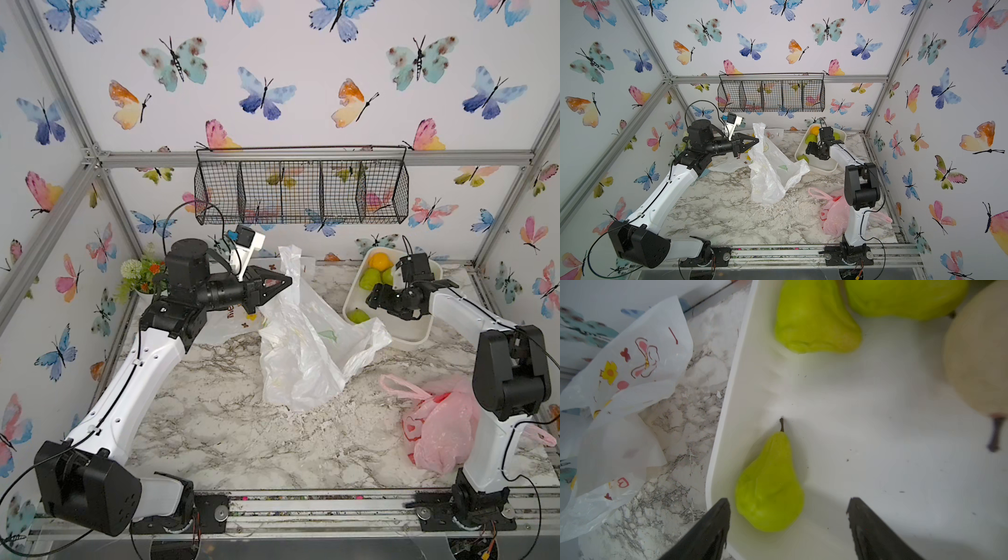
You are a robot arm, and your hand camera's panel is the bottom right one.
Seen from the wrist camera, the green pear at (771, 489) is offset from the fingertips by 14 millimetres to the left.
In the end effector's own frame, reaching the tray at (875, 425) takes a move of 89 millimetres to the right, 13 millimetres up and 76 millimetres forward.
For the fingertips to be even with the green pear at (771, 489), the arm must advance 42 millimetres.
